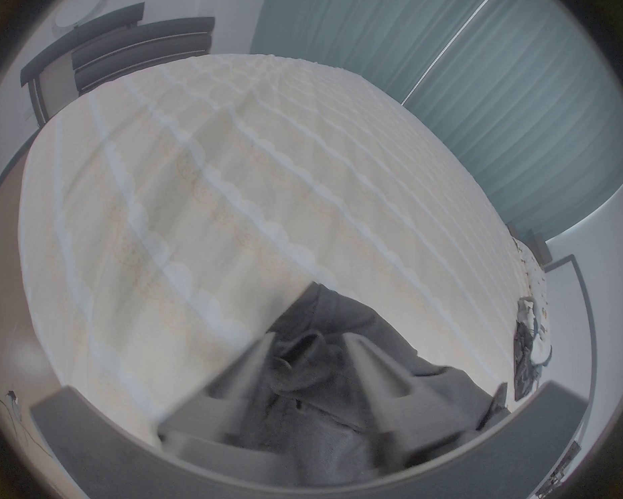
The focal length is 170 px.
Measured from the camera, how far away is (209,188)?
0.448ft

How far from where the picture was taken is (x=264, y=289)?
124mm

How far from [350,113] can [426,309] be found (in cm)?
41.2

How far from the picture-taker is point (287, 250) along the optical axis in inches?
5.65

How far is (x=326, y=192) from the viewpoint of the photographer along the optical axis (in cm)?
18.8

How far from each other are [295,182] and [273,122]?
0.12 meters

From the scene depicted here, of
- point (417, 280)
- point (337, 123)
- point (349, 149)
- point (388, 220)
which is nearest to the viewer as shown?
point (417, 280)

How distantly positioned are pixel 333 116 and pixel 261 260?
320 millimetres

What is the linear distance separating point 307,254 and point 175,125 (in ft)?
0.72

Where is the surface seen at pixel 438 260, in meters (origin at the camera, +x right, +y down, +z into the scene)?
(0.189, 0.017, 0.225)

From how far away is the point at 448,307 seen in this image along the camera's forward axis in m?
0.20

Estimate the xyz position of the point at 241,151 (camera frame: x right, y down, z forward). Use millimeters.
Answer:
(-76, -108, 168)

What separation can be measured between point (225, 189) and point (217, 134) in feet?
0.26

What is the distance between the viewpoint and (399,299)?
0.17 m

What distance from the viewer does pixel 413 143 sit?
0.42 m

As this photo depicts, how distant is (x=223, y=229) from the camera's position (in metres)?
0.13

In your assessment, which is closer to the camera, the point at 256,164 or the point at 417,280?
the point at 256,164

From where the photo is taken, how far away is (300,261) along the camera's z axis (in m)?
0.14

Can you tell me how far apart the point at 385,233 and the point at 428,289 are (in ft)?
0.30

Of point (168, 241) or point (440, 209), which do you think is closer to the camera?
point (168, 241)

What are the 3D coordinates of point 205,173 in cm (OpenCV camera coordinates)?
(-9.9, -7.2, 14.0)

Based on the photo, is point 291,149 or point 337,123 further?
point 337,123

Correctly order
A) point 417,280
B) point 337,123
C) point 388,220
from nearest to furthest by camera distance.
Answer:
1. point 417,280
2. point 388,220
3. point 337,123
